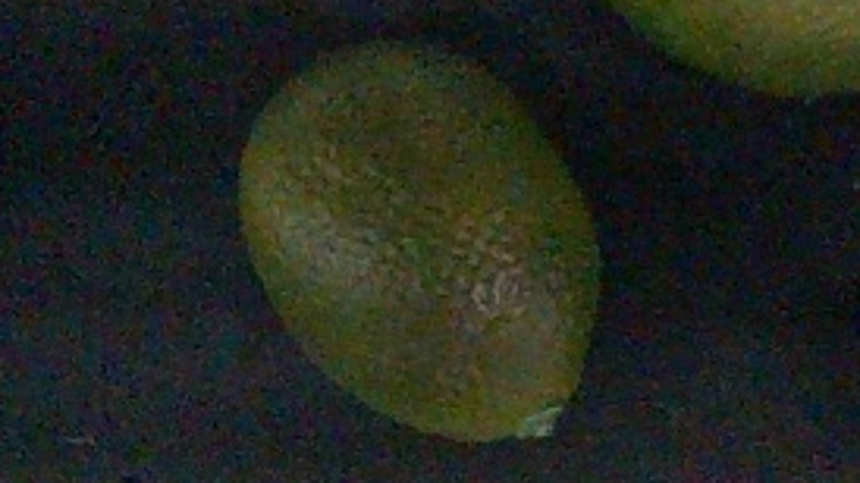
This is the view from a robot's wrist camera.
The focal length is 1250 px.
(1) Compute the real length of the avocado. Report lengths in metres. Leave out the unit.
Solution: 0.086
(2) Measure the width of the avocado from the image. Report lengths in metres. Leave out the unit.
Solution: 0.061
